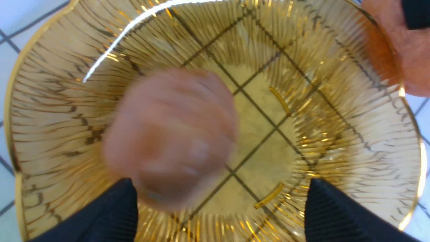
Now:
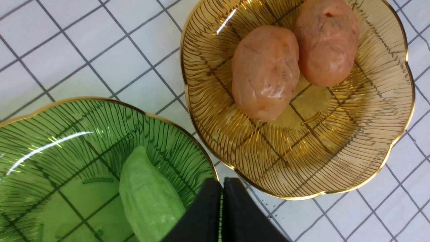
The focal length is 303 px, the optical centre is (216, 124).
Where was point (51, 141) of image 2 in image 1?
out of view
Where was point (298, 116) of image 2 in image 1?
[248, 193]
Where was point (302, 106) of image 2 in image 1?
[254, 176]
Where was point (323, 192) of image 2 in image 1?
out of view
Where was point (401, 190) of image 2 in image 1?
out of view
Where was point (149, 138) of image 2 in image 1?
out of view
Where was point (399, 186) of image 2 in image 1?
out of view
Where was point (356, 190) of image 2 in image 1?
out of view
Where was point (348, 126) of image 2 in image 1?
hidden
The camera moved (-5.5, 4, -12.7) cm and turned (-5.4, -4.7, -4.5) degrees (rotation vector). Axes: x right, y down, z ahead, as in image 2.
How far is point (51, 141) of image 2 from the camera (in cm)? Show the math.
Match in image 1: out of view, so can't triangulate
Estimated depth: about 28.0 cm
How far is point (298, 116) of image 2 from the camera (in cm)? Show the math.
Match in image 1: (248, 193)
Lens distortion: small
Corrected for the turn = (248, 193) rotated by (5.4, 4.7, 4.5) degrees = (268, 167)
Parallax in y = 167 - 116 = 51 px
Pixels from centre = 167 - 124 = 43 px
Depth = (focal length * move down - pixels from centre * move ahead) / parallax = (303 * 4 - 43 * (-12.7)) / 51 = (1212 - (-546.1)) / 51 = 1758.1 / 51 = 34.5 cm
